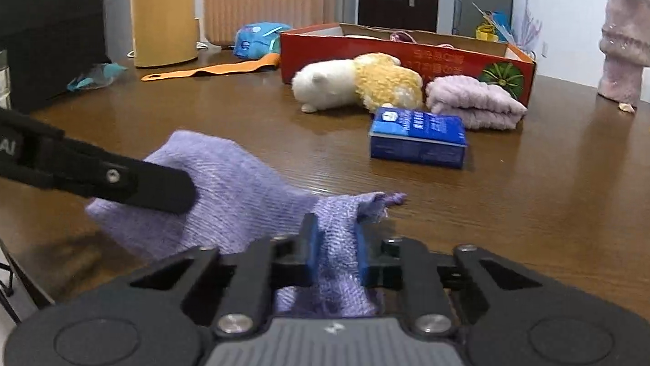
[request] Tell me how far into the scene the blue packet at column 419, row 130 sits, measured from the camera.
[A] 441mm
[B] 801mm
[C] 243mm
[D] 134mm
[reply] [C]
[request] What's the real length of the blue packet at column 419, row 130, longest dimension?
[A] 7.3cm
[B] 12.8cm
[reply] [A]
